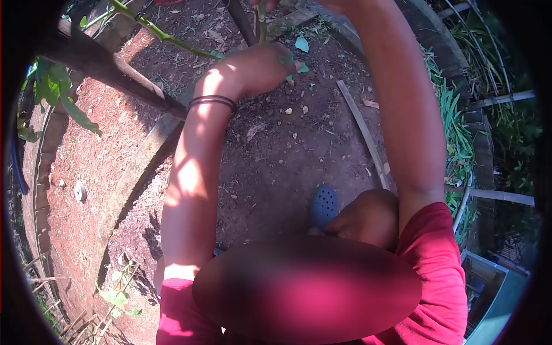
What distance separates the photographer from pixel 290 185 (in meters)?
0.68

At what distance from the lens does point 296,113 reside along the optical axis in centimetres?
62.2

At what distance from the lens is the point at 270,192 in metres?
0.66

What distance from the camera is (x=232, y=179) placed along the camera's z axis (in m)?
0.63

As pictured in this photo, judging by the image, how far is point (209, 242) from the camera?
231 mm

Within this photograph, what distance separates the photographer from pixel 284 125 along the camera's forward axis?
2.055 feet

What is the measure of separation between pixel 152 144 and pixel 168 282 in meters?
0.49

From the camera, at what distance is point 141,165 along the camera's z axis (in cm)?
48.3

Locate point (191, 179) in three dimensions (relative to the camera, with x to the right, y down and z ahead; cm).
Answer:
(-9.0, 0.3, 16.8)

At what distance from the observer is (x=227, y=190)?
24.79 inches

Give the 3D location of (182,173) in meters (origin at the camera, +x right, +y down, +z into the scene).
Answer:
(-0.101, -0.004, 0.165)

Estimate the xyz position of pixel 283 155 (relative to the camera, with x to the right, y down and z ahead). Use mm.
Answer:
(20, -80, 654)

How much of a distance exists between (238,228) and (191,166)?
1.769 ft

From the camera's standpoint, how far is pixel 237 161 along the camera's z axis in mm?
626

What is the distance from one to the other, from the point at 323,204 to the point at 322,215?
0.140 feet
